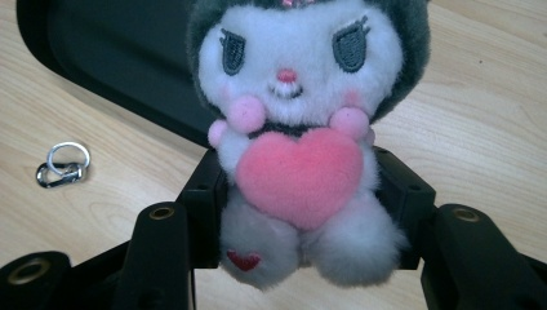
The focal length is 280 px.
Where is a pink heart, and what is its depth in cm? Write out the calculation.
Position in the image: (297, 176)
Edges: (249, 149), (352, 194)
Size in pixels = sqrt((352 - 249)**2 + (194 - 149)**2) = 112 px
Actual size ~ 3.0 cm
Depth = focal length * actual size / size in pixels = 280 * 3.0 / 112 = 7.5 cm
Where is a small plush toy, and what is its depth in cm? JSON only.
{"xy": [308, 66], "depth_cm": 7.2}
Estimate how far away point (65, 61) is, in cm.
26.2
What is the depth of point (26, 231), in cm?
24.7
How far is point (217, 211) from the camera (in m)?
0.078
